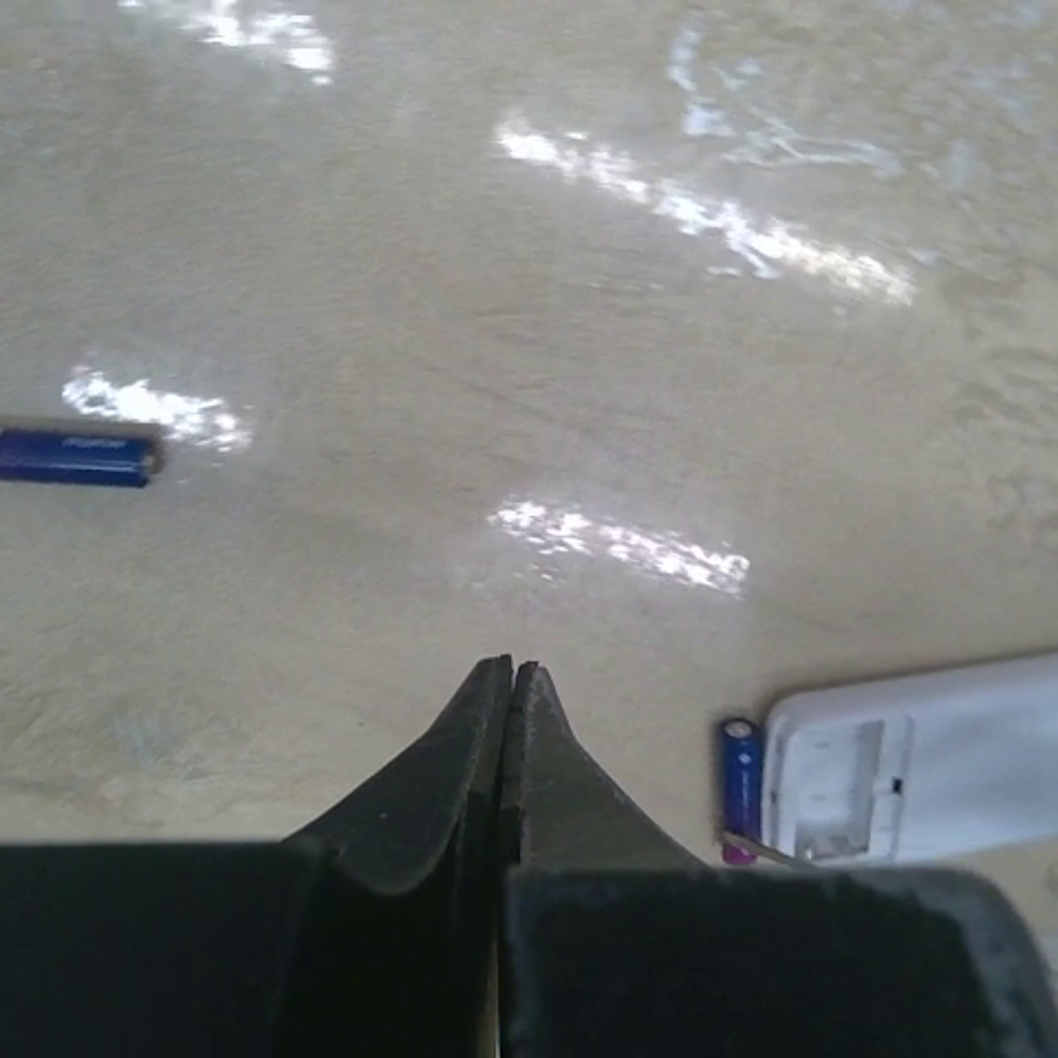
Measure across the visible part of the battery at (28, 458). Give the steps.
Actual size ≈ 1.1 cm
Edges: (28, 481), (30, 426)
Size in pixels = sqrt((30 - 28)^2 + (481 - 426)^2) = 55 px
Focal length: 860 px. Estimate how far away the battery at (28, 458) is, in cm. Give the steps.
Distance from the camera = focal length * actual size / size in pixels = 860 * 1.1 / 55 = 17.2 cm
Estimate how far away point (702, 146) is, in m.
0.170
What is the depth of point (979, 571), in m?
0.221
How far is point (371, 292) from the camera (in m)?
0.169
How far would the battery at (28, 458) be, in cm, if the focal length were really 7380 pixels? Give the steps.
Distance from the camera = focal length * actual size / size in pixels = 7380 * 1.1 / 55 = 147.6 cm
